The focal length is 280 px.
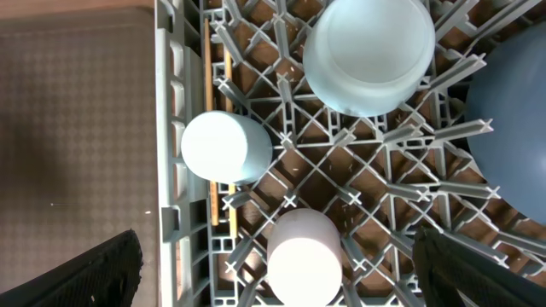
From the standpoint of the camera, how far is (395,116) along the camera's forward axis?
0.996ft

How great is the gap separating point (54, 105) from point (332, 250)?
1.287 feet

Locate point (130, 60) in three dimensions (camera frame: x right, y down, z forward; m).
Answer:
(-0.181, -0.119, 0.355)

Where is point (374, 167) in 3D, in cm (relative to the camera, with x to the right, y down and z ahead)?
(11.2, 1.7, 30.0)

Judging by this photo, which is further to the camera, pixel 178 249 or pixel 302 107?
pixel 302 107

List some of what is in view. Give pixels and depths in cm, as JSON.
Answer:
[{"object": "large grey pegged plastic crate", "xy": [166, 171], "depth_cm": 23.8}, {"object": "light blue cup", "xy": [226, 147], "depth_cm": 22.4}]

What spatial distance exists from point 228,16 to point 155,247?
0.292 meters

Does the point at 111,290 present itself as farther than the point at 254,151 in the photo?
No

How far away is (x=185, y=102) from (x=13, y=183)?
28.3 cm

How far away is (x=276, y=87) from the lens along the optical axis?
321 mm

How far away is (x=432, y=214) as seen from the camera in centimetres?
28.9

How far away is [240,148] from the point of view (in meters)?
0.223

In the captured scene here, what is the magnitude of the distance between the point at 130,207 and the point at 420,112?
356 millimetres

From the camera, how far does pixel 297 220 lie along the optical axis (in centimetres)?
23.2

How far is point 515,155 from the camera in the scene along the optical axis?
8.48 inches

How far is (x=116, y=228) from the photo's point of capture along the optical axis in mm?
342

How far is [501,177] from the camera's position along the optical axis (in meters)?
0.227

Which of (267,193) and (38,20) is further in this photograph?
(38,20)
